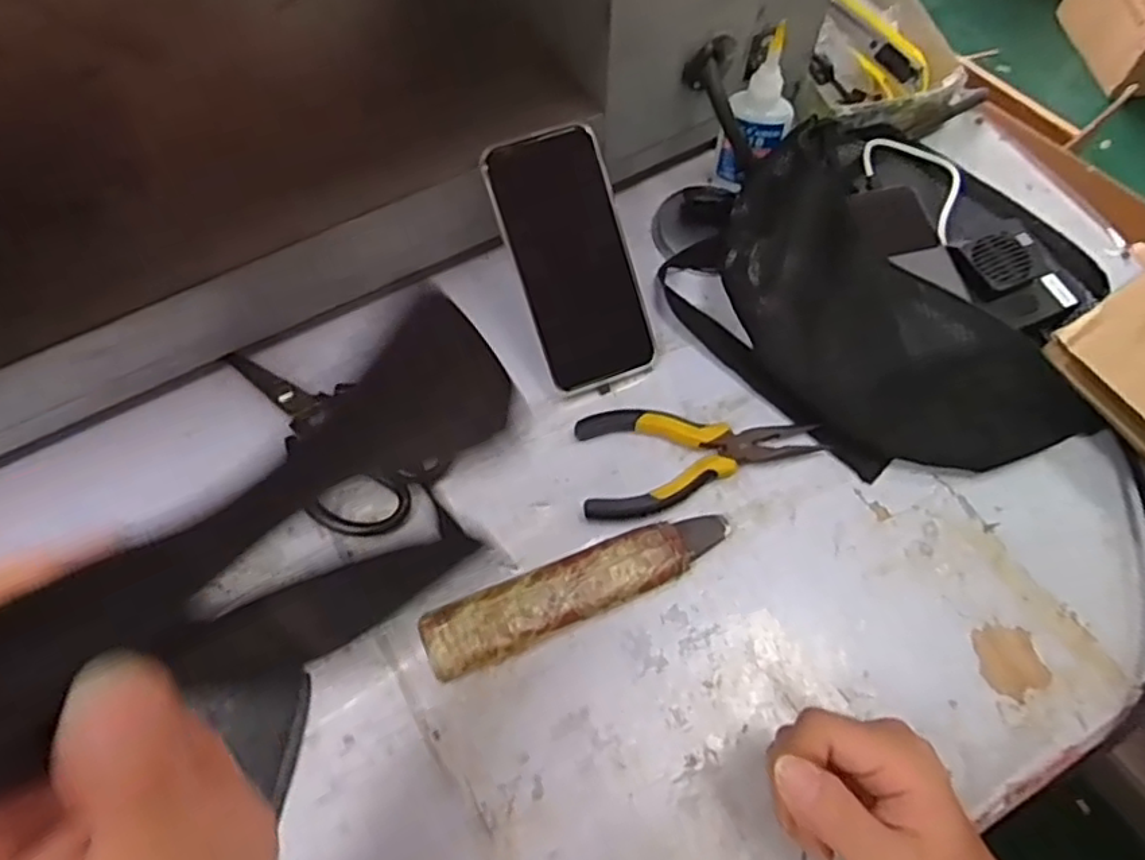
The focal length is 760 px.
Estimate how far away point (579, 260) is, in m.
0.487
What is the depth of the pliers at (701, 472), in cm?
48.0
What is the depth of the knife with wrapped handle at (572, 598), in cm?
44.8
